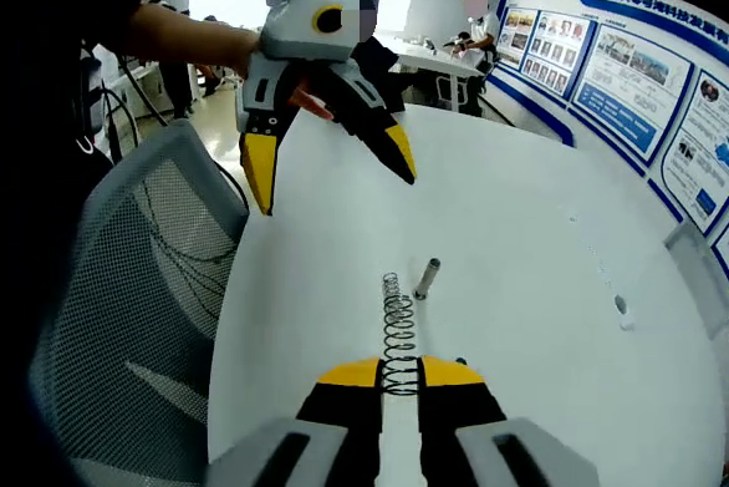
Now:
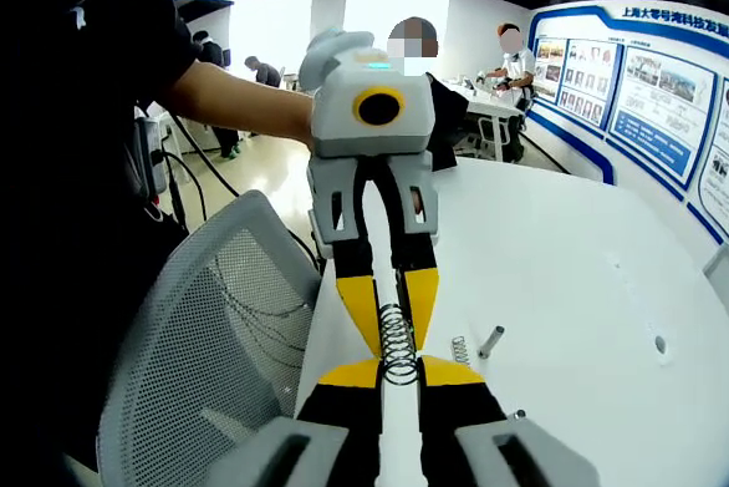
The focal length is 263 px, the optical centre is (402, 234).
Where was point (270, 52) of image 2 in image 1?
[230, 12]
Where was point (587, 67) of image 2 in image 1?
[556, 39]
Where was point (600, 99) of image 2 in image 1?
[565, 69]
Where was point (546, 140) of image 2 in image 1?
[505, 104]
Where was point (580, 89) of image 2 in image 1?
[546, 58]
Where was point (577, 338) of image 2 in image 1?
[531, 284]
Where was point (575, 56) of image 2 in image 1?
[544, 27]
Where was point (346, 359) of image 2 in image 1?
[270, 298]
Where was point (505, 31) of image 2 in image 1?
out of view
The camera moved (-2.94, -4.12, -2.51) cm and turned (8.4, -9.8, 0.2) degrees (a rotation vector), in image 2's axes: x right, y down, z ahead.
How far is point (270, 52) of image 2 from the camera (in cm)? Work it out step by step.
Same point in image 1: (230, 12)
Lens distortion: too large to triangulate
Estimated depth ≈ 346.1 cm
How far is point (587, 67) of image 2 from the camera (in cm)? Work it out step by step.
Same point in image 1: (556, 39)
Lens distortion: too large to triangulate
Estimated depth ≈ 212.0 cm
